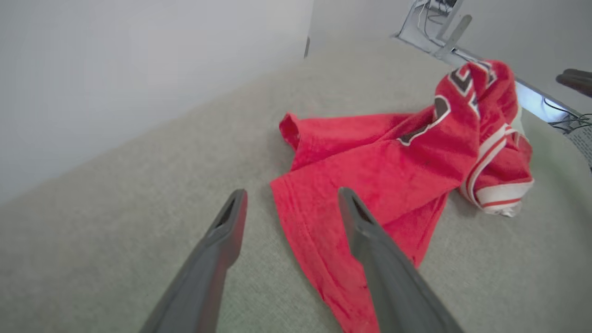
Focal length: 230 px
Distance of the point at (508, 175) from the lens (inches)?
8.5 inches from the camera.

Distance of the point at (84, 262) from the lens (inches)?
5.8 inches from the camera.

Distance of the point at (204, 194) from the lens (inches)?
7.3 inches from the camera.

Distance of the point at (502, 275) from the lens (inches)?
7.6 inches from the camera.

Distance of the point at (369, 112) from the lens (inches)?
10.8 inches from the camera.

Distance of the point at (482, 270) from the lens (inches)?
7.5 inches from the camera.

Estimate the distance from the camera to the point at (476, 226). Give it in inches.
I'd say 8.4 inches.

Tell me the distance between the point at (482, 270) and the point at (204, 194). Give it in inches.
The distance is about 9.7 inches.

